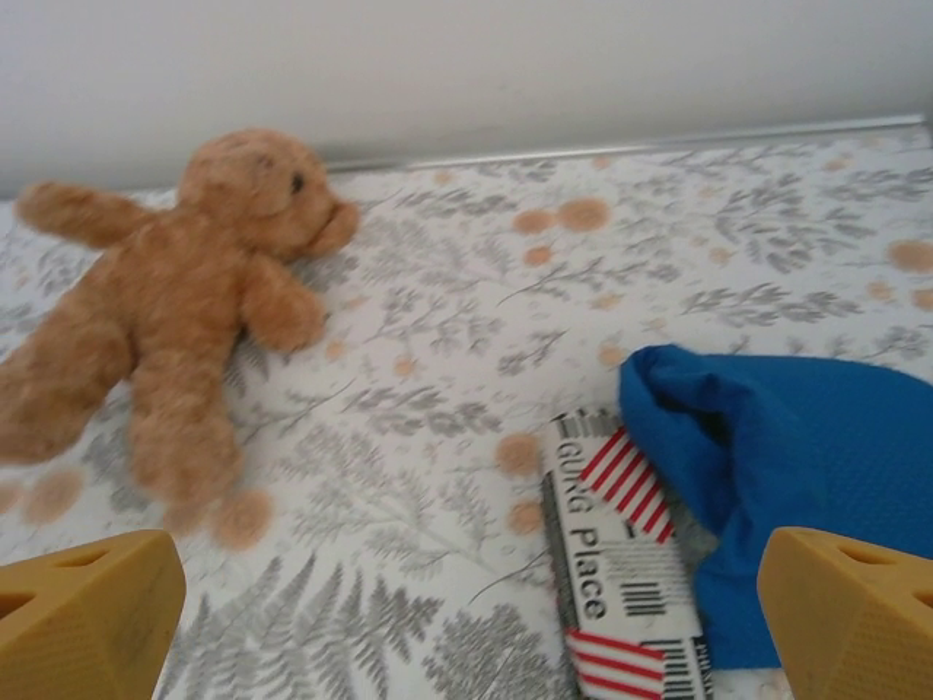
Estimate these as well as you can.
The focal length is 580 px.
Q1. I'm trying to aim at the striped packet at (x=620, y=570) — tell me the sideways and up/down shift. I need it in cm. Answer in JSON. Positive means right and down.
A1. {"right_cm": 7.1, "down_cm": 13.9}

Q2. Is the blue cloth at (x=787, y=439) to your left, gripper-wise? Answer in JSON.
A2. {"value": false}

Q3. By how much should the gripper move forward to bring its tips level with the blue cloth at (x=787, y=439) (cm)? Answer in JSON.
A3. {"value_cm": 15.2}

